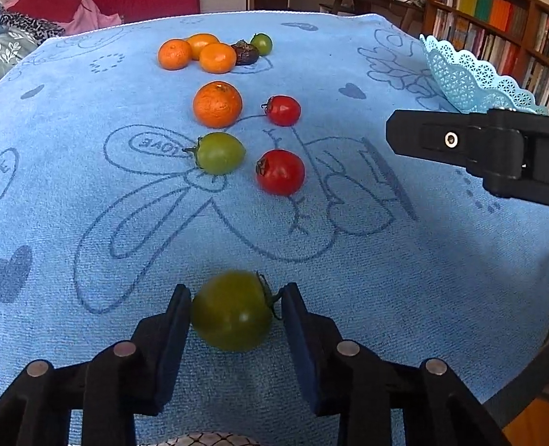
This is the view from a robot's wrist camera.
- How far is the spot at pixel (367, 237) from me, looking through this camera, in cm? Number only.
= 17.4
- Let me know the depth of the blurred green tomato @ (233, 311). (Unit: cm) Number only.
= 10.8
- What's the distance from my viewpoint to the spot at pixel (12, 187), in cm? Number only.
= 16.1
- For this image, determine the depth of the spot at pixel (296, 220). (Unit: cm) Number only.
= 17.6
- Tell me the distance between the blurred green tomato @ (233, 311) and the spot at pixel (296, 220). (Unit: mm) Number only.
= 81
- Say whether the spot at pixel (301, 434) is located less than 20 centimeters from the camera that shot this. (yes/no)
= Yes
